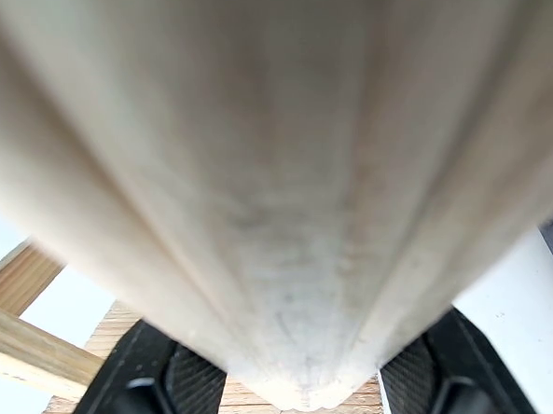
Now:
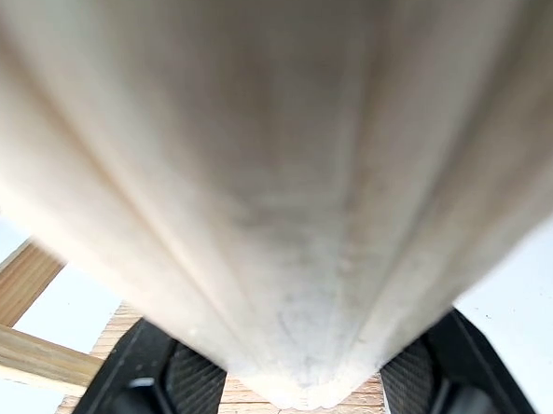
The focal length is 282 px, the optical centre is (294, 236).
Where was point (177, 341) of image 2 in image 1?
on the gripper
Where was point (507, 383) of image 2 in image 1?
on the gripper
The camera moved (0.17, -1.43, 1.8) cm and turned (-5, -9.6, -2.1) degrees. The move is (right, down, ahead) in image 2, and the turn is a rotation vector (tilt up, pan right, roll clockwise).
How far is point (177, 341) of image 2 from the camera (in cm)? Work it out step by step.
Same point in image 1: it moves with the camera, so can't triangulate
Depth ≈ 6.0 cm
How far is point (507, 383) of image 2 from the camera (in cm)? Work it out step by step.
Same point in image 1: it moves with the camera, so can't triangulate
Depth ≈ 5.0 cm
